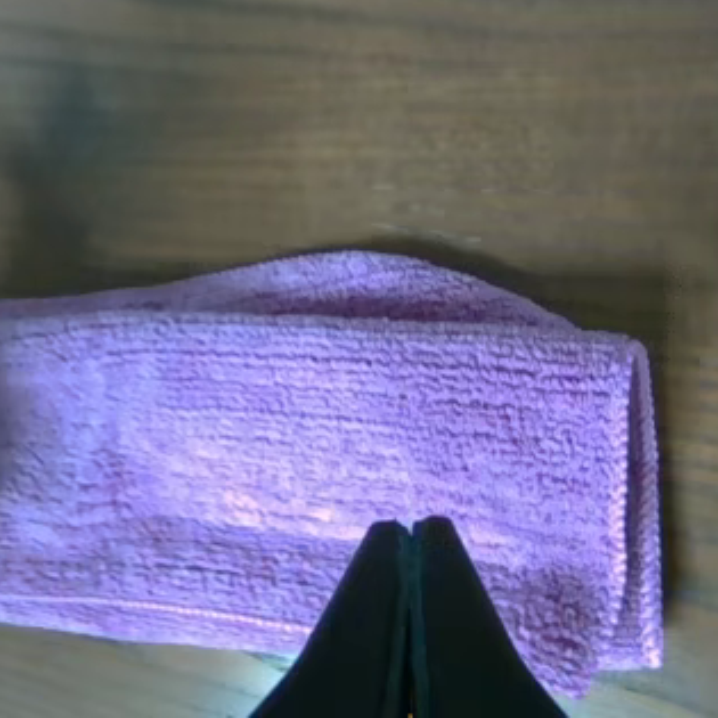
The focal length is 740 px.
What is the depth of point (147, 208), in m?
0.26
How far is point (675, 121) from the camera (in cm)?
20.1
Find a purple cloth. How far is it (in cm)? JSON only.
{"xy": [172, 434], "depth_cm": 21.2}
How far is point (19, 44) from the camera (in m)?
0.29
